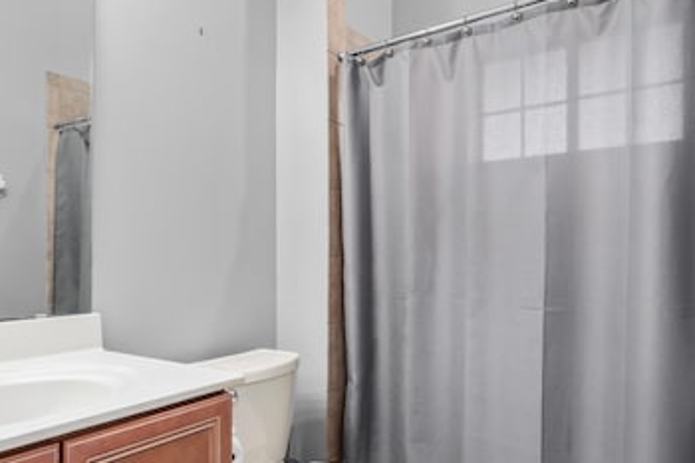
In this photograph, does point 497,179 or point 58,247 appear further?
point 497,179

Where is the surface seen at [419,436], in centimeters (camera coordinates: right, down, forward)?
(24, 70, 176)

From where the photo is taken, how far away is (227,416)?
110 centimetres

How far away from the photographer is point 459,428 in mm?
1694

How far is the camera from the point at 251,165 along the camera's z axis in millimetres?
1932

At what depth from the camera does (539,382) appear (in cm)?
153

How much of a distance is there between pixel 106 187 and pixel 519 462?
4.76ft

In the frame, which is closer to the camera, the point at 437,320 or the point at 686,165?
the point at 686,165

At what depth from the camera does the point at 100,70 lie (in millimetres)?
1508

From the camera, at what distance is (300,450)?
1905 mm

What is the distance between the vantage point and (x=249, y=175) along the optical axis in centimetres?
192

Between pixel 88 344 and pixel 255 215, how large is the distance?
76 cm

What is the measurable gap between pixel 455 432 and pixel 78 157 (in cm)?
142

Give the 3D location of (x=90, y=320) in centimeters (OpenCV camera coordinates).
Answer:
(-72, 25, 141)

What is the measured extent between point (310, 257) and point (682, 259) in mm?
1135

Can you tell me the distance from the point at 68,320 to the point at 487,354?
4.00 ft

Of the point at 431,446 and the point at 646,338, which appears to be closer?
the point at 646,338

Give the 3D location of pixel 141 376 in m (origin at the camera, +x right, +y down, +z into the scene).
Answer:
(-0.46, 0.32, 1.12)

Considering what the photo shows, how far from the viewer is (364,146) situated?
6.30ft

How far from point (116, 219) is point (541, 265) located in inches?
48.9

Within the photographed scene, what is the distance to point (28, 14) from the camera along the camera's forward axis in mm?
1374
